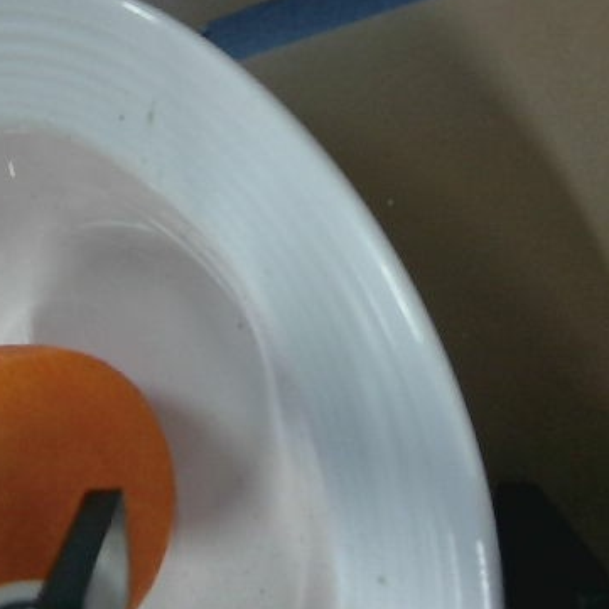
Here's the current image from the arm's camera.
1. Do we move right or left to line up with the white round plate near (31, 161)?
A: left
B: right
A
